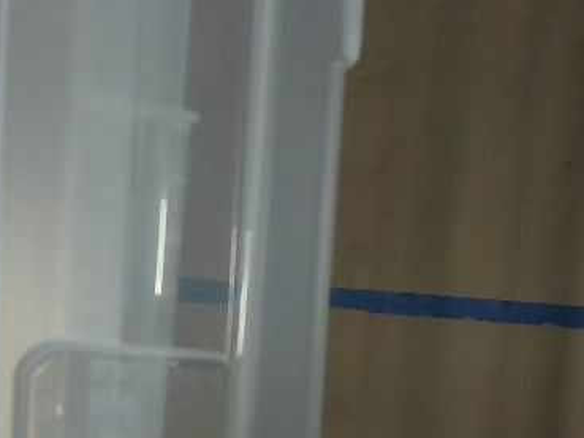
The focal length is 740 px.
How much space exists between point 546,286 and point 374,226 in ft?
0.27

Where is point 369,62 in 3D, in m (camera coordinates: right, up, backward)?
(0.033, 0.067, -0.311)

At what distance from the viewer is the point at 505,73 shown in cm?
31.0

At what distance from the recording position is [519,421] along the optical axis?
1.060 feet

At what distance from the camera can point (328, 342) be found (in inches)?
12.67

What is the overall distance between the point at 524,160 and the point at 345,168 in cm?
7.8

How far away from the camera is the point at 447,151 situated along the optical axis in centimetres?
31.4

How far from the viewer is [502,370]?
1.055ft

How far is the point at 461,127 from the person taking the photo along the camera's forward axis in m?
0.31

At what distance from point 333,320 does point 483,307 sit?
6.7 cm

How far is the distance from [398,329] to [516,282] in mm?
56

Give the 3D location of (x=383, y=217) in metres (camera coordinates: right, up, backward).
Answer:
(0.040, 0.001, -0.317)

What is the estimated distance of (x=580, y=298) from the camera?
31.8 centimetres

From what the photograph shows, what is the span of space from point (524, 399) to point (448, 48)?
0.16 m

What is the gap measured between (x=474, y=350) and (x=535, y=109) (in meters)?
0.11

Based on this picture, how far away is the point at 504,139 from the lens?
0.31m

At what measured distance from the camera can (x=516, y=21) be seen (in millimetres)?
308

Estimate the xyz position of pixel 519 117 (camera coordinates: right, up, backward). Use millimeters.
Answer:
(98, 44, -312)
